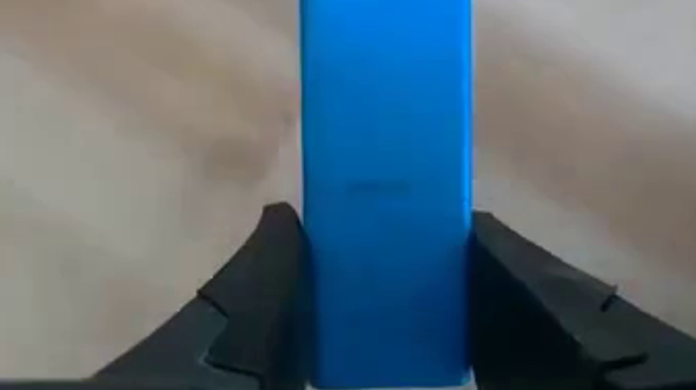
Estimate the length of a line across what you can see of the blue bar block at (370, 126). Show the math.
Real span ≈ 2.4 cm
Opposite edges: (302, 126), (469, 126)
Span in the image = 469 - 302 = 167 px
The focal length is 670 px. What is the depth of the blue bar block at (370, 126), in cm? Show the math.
Depth = focal length × real span / span in the image = 670 × 2.4 / 167 = 9.6 cm
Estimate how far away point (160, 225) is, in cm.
20.9
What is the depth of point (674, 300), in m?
0.198
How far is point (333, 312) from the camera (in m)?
0.095
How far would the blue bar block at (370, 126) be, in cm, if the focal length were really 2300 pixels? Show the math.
Depth = focal length × real span / span in the image = 2300 × 2.4 / 167 = 33.1 cm
